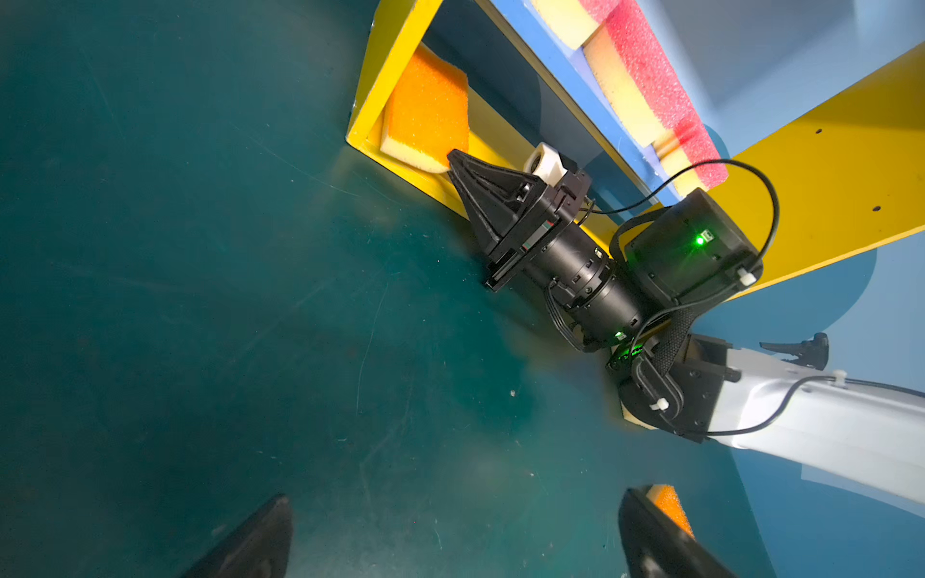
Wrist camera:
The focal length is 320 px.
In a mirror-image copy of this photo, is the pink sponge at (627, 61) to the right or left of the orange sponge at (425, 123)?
Left
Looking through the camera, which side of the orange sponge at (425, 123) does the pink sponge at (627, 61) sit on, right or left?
Right
